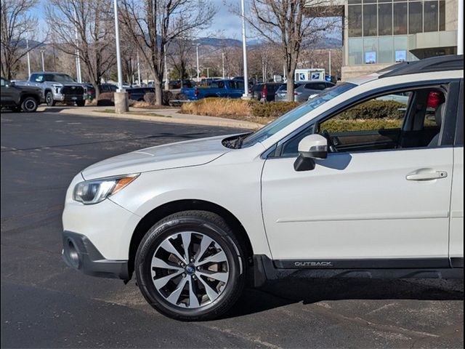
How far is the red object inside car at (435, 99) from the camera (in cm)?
461.3
